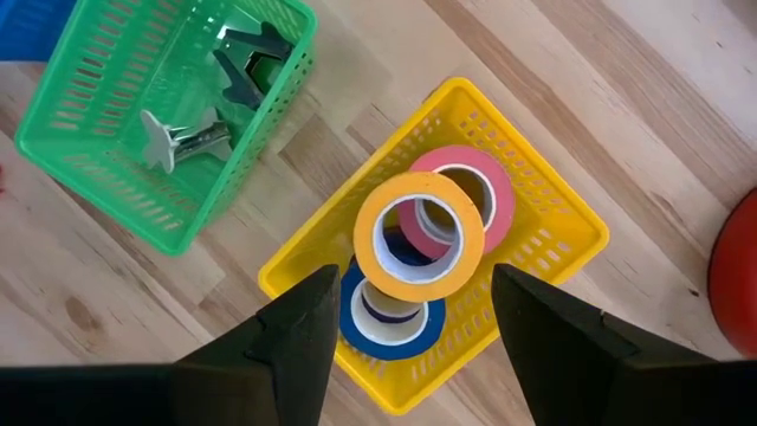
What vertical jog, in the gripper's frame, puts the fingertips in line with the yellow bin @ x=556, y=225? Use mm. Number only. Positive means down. 29
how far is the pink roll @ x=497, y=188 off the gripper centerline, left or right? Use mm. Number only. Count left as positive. -46
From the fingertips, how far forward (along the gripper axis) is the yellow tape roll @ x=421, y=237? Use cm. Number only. 9
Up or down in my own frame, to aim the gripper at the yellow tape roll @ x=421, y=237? down
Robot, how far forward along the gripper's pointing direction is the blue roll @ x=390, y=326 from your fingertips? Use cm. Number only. 9
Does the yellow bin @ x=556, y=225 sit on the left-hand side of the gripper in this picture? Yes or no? no
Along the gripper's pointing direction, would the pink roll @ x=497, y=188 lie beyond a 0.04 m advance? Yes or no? yes
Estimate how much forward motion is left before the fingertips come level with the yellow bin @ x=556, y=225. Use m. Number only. 0.11
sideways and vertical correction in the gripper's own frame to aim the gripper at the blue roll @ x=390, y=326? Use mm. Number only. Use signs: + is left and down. [8, 86]
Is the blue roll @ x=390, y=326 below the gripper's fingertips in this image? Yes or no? yes
